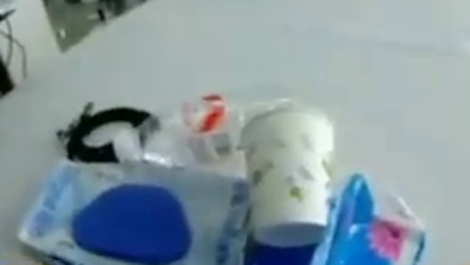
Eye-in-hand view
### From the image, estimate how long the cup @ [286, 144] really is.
9.4 centimetres

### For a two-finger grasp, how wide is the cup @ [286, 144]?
5.4 centimetres

